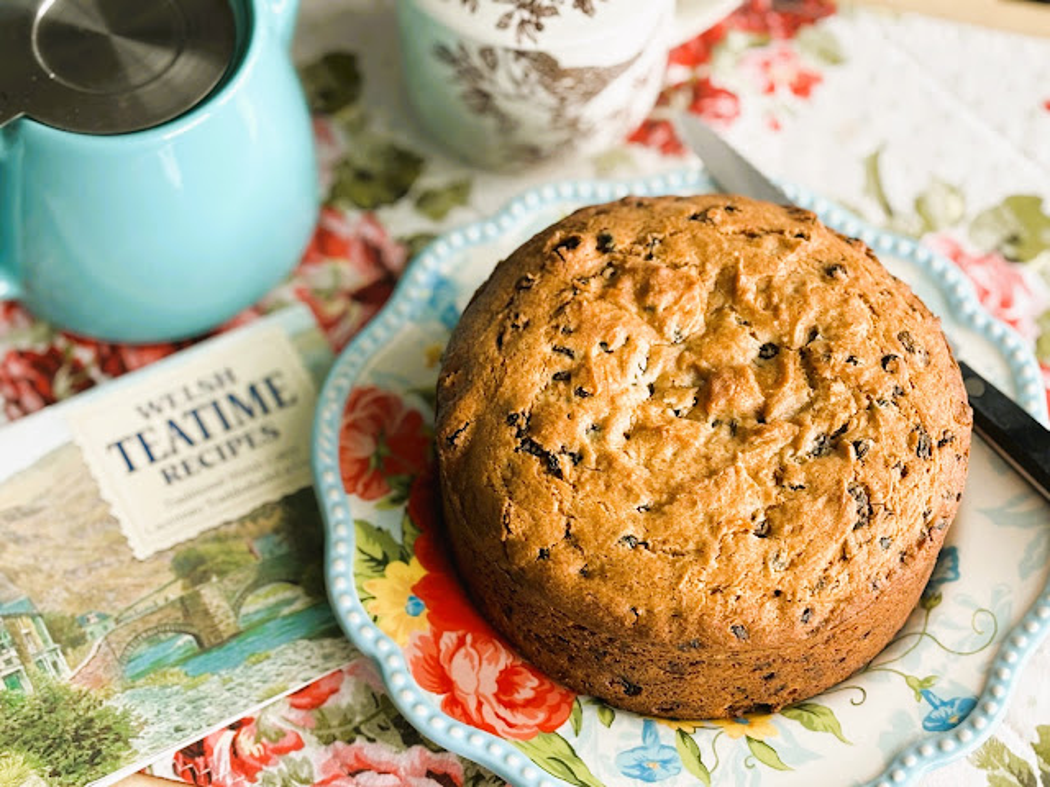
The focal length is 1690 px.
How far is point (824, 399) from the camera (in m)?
0.564
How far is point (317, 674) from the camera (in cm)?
63.1
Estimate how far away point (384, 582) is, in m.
0.607
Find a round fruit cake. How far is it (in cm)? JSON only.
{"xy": [698, 451], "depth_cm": 55.8}
